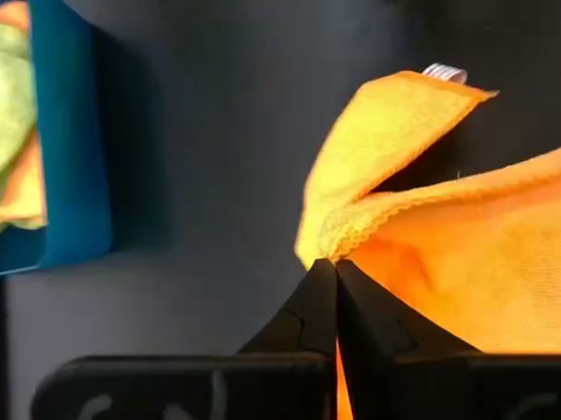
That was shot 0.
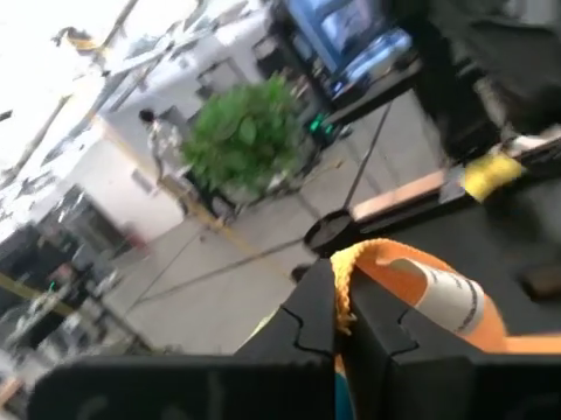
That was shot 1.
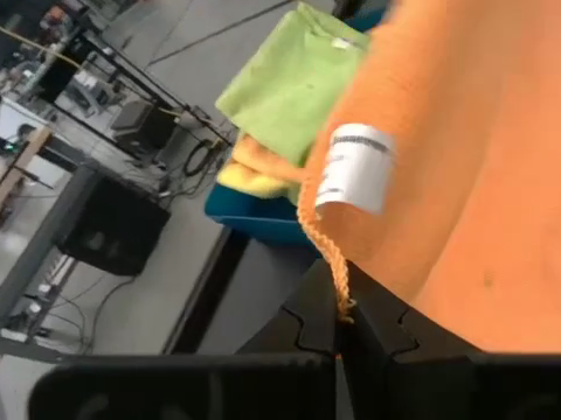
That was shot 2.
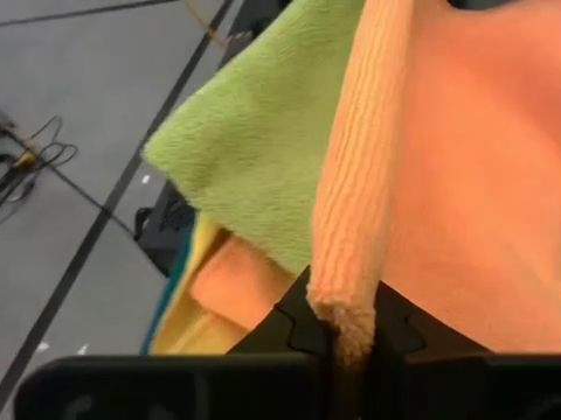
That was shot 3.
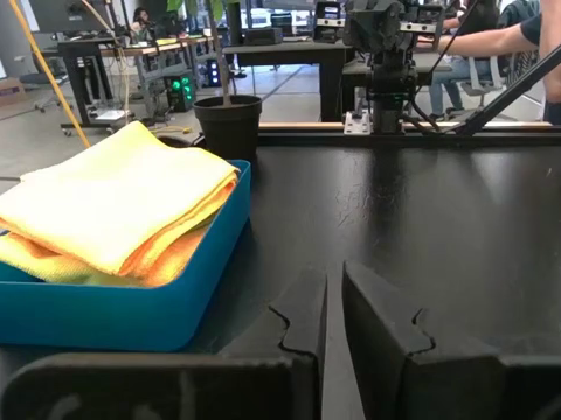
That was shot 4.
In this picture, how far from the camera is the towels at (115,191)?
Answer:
around 14.1 inches
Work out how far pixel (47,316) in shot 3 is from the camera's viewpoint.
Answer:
around 46.8 inches
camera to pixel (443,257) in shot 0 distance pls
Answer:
around 8.5 inches
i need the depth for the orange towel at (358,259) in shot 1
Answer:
around 3.9 inches
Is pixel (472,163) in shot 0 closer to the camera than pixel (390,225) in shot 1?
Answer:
yes
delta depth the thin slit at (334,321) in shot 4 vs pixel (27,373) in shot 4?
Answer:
around 10.7 inches
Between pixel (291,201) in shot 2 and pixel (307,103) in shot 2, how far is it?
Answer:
around 3.9 inches
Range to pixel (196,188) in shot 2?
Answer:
around 83.3 inches
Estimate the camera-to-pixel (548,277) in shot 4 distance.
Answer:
around 13.4 inches
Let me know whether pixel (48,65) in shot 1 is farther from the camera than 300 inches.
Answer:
no
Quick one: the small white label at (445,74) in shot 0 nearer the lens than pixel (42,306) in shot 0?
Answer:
yes
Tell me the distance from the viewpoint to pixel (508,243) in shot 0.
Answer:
around 8.1 inches
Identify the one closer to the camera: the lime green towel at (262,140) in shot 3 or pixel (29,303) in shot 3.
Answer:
the lime green towel at (262,140) in shot 3
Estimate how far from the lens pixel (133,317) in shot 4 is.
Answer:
around 11.1 inches
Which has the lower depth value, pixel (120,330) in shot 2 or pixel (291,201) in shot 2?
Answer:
pixel (291,201) in shot 2
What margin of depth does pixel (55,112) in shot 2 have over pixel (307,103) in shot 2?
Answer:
around 84.6 inches
